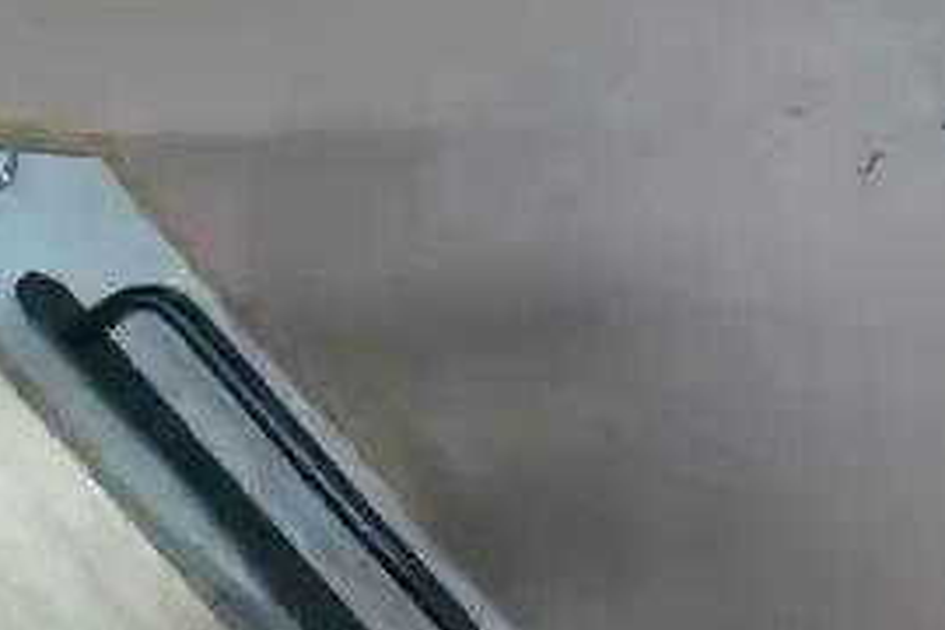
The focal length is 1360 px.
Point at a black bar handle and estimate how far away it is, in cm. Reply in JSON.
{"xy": [82, 327], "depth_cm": 39.3}
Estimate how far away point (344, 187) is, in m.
0.552
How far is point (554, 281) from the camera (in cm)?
55.6
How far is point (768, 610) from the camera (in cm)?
57.5
